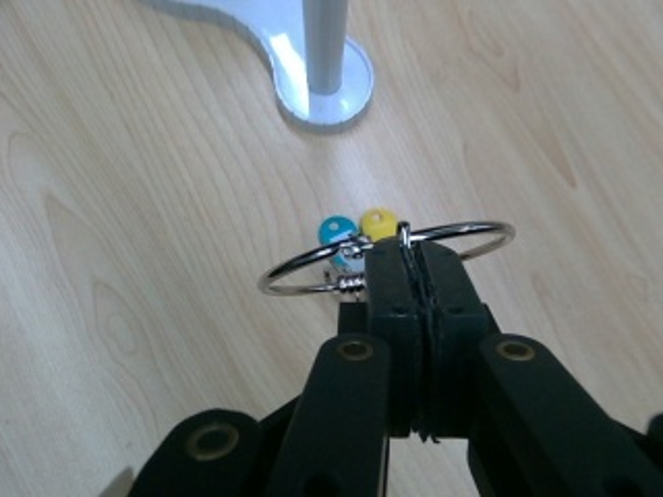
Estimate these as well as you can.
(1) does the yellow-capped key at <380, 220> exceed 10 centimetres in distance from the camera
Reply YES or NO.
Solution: YES
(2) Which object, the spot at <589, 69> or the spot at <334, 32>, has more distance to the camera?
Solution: spot at <589, 69>
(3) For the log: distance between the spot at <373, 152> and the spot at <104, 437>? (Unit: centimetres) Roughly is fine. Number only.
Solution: 22
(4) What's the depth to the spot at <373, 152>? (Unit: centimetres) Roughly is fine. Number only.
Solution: 27
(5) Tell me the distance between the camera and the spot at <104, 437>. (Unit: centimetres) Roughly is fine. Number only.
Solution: 25
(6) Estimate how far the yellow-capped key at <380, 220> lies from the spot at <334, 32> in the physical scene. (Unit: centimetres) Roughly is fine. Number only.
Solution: 10
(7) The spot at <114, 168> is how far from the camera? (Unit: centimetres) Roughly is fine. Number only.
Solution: 27
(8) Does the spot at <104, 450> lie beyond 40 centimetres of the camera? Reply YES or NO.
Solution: NO
